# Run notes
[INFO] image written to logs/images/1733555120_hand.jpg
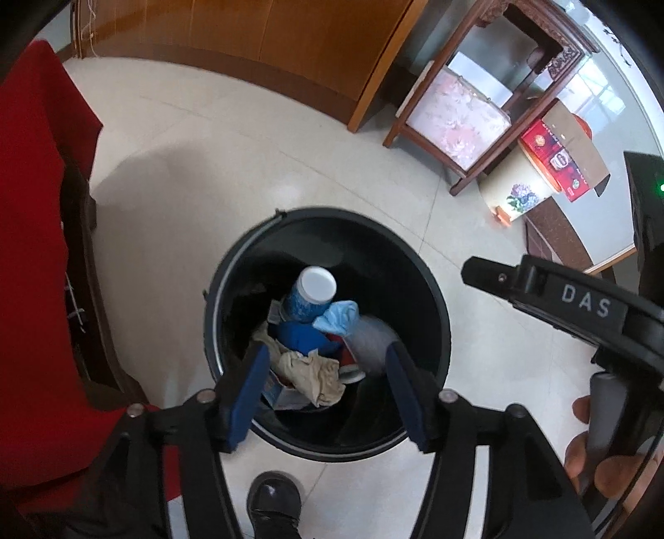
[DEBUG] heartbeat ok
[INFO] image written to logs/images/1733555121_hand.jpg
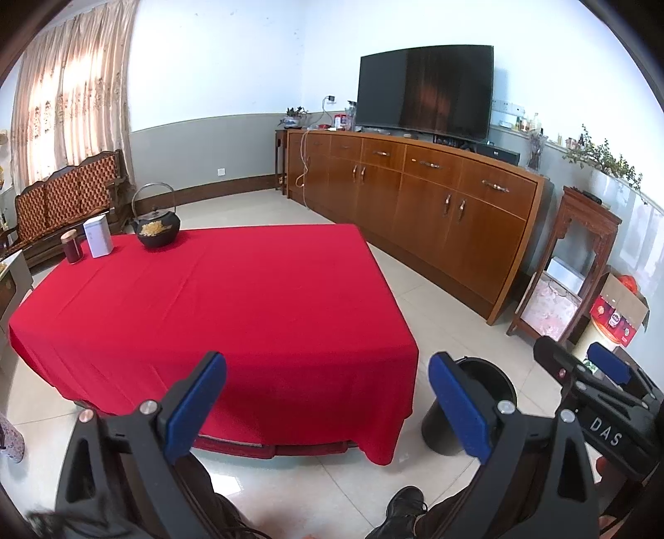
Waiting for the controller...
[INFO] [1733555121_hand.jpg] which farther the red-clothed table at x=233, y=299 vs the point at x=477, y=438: The red-clothed table at x=233, y=299.
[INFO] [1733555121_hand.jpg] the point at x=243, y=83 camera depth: 215.0 cm.
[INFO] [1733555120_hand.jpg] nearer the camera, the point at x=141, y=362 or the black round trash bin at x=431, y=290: The black round trash bin at x=431, y=290.
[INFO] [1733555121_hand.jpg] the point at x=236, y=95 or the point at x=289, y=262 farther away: The point at x=236, y=95.
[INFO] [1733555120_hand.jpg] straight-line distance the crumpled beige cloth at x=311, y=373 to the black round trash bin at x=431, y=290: 15.9 cm.
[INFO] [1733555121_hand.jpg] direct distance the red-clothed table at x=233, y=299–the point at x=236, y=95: 288.4 cm.
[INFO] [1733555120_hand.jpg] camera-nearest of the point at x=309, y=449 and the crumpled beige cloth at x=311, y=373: The point at x=309, y=449.
